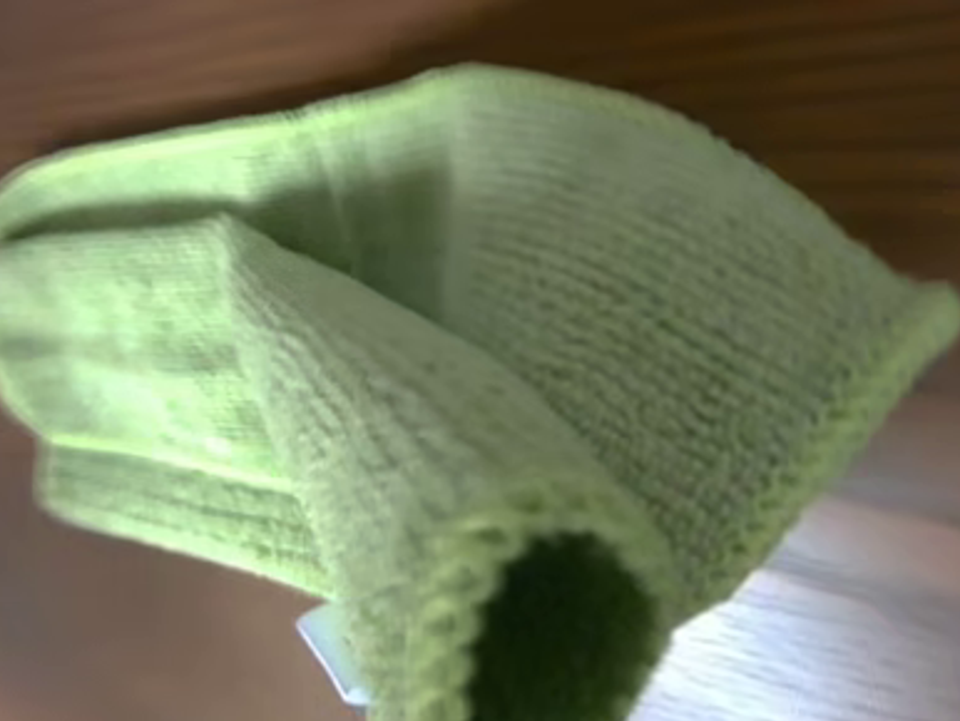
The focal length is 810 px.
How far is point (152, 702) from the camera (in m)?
0.329
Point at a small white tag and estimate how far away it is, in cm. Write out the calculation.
Position in the image: (317, 625)
Edge pixels: (313, 610), (349, 703)
Size in the image = √((349 − 313)² + (703 − 610)²) = 100 px
Physical size ≈ 3.3 cm
Distance from the camera = focal length × physical size / size in the image = 810 × 3.3 / 100 = 26.7 cm
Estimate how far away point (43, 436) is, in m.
0.293
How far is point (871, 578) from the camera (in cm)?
15.8
